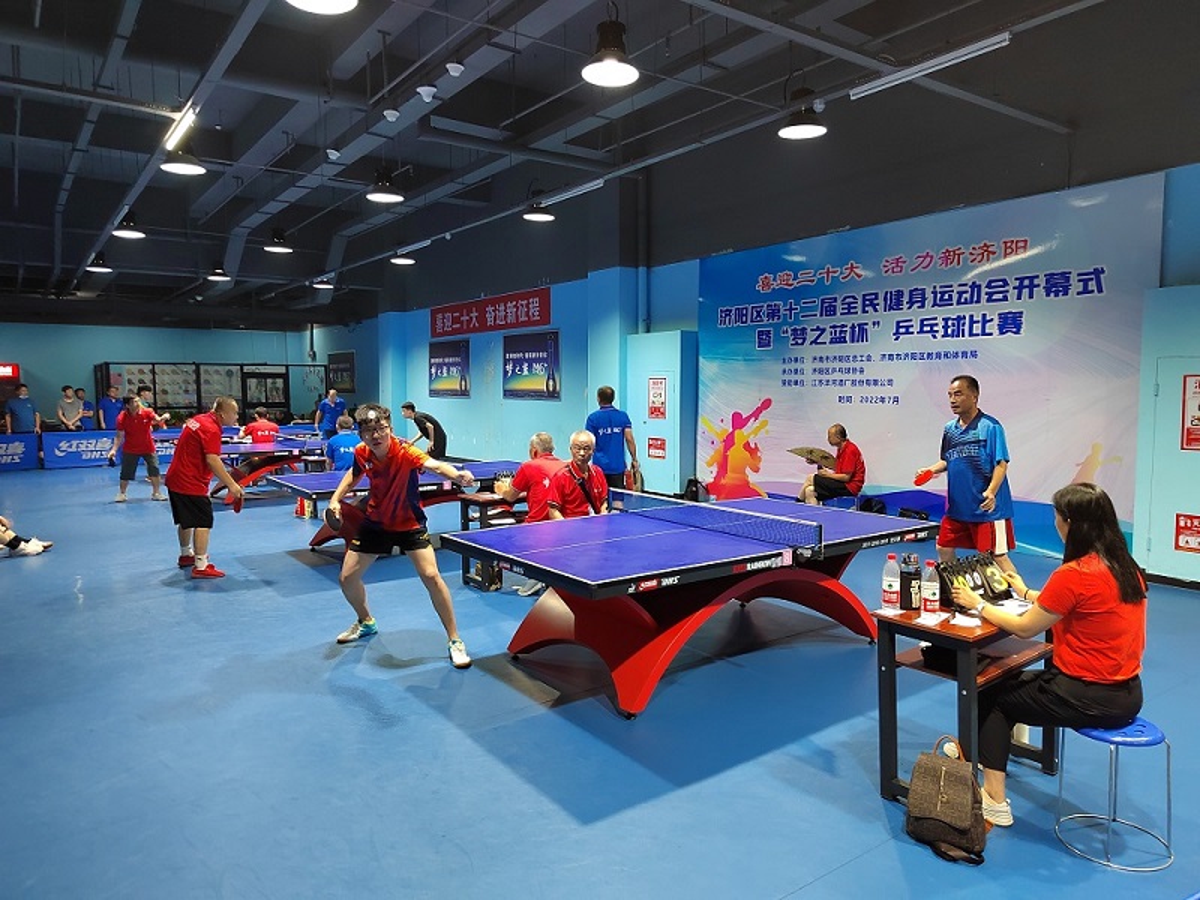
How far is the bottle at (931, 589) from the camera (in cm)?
323.6
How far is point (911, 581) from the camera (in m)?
3.151
